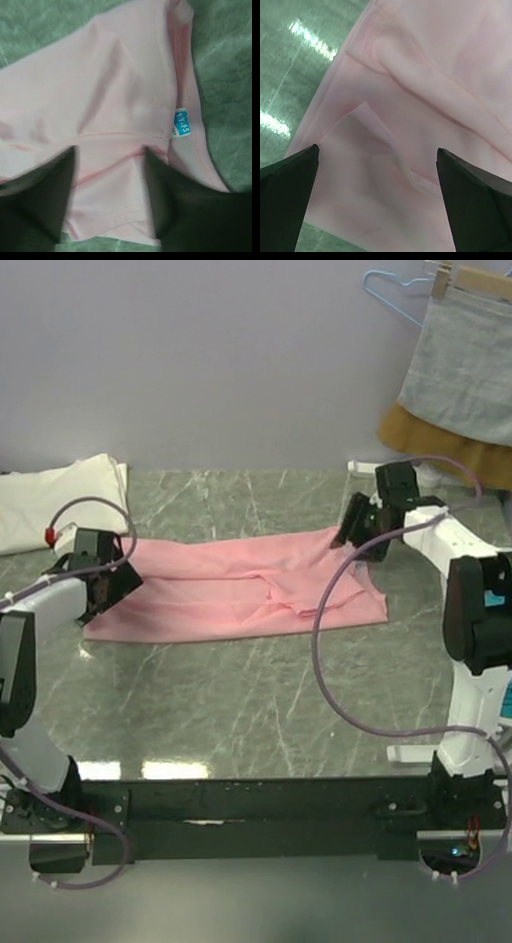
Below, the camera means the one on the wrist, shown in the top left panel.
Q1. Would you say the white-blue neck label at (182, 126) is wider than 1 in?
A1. Nope.

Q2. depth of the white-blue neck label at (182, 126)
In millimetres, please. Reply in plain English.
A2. The distance from the camera to the white-blue neck label at (182, 126) is 173 mm.

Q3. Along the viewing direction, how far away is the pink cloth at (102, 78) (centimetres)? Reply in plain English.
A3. The range from the camera to the pink cloth at (102, 78) is 19.1 cm.

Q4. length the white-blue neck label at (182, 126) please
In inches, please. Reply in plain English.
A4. At full length, the white-blue neck label at (182, 126) measures close to 1.0 in.

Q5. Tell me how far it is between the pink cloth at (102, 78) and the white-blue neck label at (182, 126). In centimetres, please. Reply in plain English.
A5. The distance separating the pink cloth at (102, 78) and the white-blue neck label at (182, 126) is roughly 8.3 cm.

